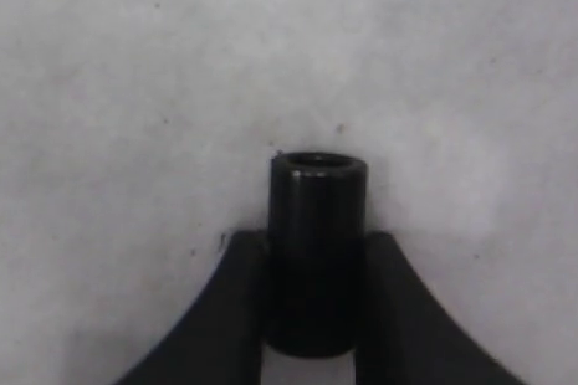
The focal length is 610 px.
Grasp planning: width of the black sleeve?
1.7 cm
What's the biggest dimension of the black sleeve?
3.7 cm
